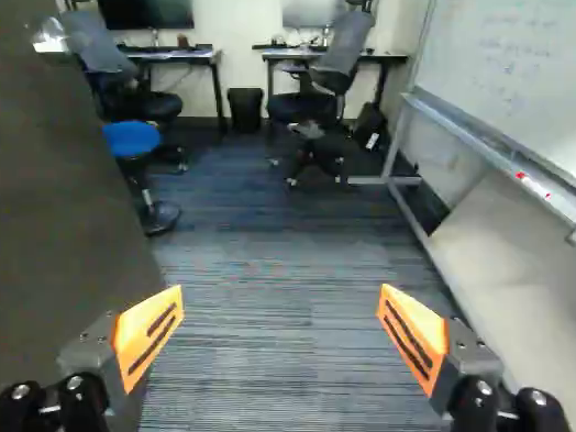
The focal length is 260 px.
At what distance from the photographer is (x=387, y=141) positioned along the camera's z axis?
2.696m

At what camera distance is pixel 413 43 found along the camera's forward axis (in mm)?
2314

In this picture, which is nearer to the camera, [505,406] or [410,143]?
[505,406]

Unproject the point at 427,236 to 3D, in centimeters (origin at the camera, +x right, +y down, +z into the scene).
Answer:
(76.0, 11.9, 148.2)

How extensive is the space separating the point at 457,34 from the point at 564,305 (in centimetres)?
115.5

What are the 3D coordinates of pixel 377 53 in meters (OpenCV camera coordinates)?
(0.781, -1.425, 2.451)

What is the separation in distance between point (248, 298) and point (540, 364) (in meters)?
1.094

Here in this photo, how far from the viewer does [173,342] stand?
3.394 feet

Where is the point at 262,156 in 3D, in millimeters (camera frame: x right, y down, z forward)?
(-246, -544, 2476)

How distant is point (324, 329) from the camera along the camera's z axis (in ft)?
3.679

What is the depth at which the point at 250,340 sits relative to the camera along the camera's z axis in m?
1.061

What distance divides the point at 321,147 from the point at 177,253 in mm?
1671

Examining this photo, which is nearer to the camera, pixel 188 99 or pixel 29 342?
pixel 29 342

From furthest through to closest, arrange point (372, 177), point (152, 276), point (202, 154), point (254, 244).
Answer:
point (202, 154) > point (372, 177) > point (254, 244) > point (152, 276)

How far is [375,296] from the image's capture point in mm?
1271

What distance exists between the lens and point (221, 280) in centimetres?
130.1

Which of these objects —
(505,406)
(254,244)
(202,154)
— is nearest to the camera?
(505,406)

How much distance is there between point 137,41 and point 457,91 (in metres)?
2.888

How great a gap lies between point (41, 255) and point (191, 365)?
708 mm

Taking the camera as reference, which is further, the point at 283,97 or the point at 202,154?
the point at 202,154

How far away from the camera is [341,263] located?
1436 millimetres

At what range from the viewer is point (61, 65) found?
595mm

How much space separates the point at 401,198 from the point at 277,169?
100.9 cm
